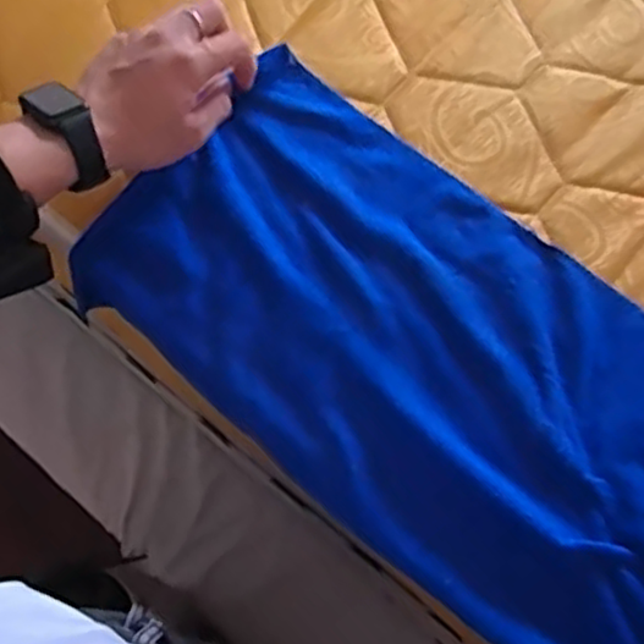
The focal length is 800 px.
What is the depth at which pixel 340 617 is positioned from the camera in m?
1.11

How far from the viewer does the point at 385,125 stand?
638 mm

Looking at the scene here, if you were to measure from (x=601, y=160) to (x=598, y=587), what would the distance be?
1.058ft

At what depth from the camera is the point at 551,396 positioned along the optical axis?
0.56 metres

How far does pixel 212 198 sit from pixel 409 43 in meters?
0.22

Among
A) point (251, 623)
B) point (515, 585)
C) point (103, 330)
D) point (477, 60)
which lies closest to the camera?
point (515, 585)

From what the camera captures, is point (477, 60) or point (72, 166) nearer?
point (72, 166)

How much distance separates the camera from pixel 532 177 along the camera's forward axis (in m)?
0.62

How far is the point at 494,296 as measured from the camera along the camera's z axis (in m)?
0.58

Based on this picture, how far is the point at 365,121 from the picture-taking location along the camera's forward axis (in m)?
0.63

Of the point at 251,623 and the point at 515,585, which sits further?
the point at 251,623

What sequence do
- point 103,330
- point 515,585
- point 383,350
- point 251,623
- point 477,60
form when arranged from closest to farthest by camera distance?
point 515,585 < point 383,350 < point 477,60 < point 103,330 < point 251,623

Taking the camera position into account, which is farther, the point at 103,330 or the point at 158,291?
the point at 103,330

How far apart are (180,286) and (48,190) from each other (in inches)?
4.50

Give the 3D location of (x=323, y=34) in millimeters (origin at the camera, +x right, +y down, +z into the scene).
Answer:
(1, -230, 662)

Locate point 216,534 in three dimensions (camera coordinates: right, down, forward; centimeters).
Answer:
(-14.8, 29.9, 110.7)

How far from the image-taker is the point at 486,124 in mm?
639

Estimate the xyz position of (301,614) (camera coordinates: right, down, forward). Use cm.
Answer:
(-2.9, 41.5, 111.1)

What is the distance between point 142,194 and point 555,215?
0.31 metres

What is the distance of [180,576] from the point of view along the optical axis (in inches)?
43.24

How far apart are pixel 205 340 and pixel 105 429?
24.80 inches

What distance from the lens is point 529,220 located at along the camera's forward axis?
0.61m

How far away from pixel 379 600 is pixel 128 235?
0.72 m
